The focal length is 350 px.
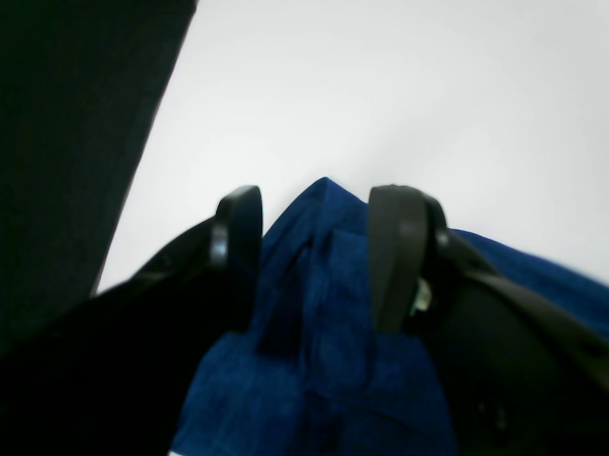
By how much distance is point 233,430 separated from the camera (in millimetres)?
168

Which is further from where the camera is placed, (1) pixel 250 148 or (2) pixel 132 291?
(1) pixel 250 148

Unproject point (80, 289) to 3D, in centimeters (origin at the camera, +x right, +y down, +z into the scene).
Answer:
(-11.3, 3.2, 18.2)

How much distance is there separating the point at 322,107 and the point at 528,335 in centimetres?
16.7

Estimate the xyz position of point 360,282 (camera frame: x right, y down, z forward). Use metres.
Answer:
(0.029, 0.028, 0.174)

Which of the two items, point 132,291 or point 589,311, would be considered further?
point 589,311

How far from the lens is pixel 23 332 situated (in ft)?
0.588

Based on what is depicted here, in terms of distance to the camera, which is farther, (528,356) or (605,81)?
(605,81)

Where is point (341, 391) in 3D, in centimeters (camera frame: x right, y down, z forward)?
(1.8, 8.0, 16.6)

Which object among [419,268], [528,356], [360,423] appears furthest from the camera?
[360,423]

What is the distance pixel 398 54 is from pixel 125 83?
0.514ft

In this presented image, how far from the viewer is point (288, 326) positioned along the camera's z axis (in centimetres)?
17.6

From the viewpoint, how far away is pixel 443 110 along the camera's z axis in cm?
19.9

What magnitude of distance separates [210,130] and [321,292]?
108 millimetres

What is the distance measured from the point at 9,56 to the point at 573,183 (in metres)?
0.328

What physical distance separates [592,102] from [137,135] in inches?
10.66

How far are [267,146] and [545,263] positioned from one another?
0.170 meters

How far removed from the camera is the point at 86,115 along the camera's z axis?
0.637 ft

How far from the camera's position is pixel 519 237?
18.9 centimetres

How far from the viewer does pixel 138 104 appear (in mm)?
196

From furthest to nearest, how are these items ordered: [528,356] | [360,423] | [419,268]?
[360,423] → [419,268] → [528,356]

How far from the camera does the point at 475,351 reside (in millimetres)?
72

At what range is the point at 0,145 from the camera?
0.626ft
